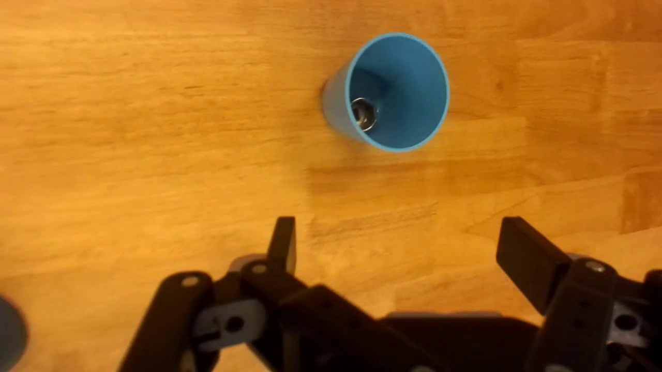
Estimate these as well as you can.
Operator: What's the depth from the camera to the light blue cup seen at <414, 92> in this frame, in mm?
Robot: Approximately 289 millimetres.
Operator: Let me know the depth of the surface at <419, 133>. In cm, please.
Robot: Approximately 27.4 centimetres.
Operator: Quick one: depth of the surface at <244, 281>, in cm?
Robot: Approximately 10.9 centimetres.
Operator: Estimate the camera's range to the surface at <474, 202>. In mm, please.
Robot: Approximately 392 millimetres.
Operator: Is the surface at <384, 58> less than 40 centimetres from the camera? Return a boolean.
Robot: True
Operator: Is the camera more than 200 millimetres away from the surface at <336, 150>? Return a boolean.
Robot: True
